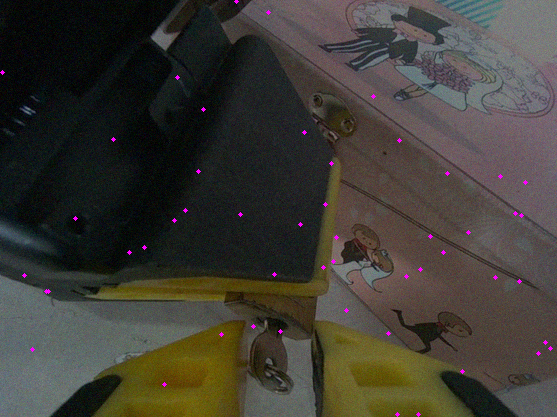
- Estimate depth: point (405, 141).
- About 11.4 cm
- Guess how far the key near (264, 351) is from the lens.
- About 9.1 cm
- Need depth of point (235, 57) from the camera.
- About 7.3 cm
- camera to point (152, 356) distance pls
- About 7.2 cm
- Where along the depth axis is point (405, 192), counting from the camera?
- About 12.1 cm
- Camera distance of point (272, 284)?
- About 7.2 cm
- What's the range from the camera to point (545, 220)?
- About 10.4 cm
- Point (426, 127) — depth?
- About 12.2 cm
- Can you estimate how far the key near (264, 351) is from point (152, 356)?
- About 3.1 cm
